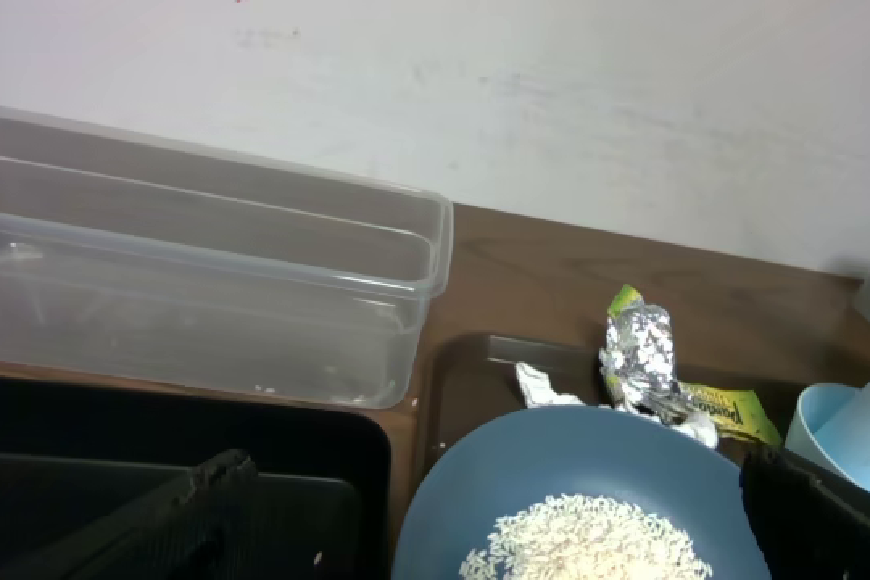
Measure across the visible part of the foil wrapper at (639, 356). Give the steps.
True size ~ 5.4 cm
Edge pixels: (603, 367), (674, 346)
Size in the image = sqrt((674 - 603)**2 + (367 - 346)**2) = 74 px
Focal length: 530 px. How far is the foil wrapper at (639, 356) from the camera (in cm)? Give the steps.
Distance from the camera = focal length * true size / size in the image = 530 * 5.4 / 74 = 38.7 cm
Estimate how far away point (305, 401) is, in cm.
31.2
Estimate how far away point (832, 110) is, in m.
0.588
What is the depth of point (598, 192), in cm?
62.0
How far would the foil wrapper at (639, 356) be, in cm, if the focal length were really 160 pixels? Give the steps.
Distance from the camera = focal length * true size / size in the image = 160 * 5.4 / 74 = 11.7 cm
